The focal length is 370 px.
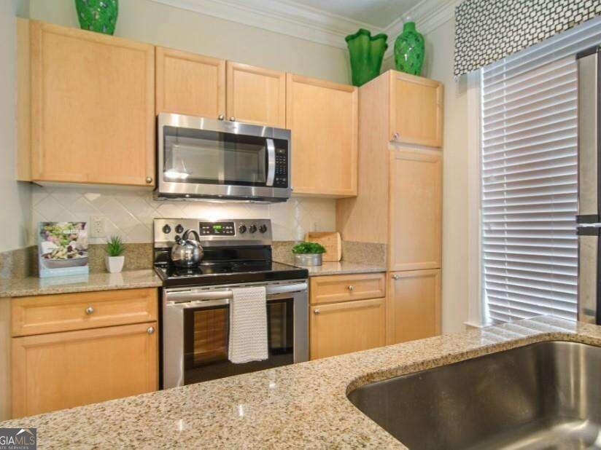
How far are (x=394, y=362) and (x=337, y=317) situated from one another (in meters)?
1.60

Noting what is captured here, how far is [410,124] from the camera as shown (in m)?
2.50

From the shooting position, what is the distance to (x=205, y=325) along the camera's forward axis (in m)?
1.94

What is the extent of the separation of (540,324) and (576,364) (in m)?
0.14

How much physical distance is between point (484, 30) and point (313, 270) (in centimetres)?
181

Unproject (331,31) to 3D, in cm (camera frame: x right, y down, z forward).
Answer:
(25, -155, 295)

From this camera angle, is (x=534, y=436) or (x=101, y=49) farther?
(x=101, y=49)

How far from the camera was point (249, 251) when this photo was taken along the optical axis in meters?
2.66

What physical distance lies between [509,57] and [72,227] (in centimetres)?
272

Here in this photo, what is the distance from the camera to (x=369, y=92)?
264 cm

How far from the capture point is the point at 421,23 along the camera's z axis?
2.71 metres

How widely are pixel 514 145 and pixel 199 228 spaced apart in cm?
204

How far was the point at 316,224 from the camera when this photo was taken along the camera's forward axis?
116 inches

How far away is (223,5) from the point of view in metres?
2.61

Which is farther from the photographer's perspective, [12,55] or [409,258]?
[409,258]

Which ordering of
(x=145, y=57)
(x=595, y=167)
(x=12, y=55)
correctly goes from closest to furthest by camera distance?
(x=595, y=167) → (x=12, y=55) → (x=145, y=57)

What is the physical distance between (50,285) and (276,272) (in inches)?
42.6

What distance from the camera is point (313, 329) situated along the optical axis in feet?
7.36

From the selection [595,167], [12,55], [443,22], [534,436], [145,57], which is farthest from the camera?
[443,22]

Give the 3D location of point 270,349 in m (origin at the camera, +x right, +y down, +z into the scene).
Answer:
(-0.17, 0.71, 2.10)

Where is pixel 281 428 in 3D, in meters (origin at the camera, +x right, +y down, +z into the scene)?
(-0.03, 0.29, 0.53)

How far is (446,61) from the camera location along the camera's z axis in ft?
8.48

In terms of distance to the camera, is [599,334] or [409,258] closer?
[599,334]
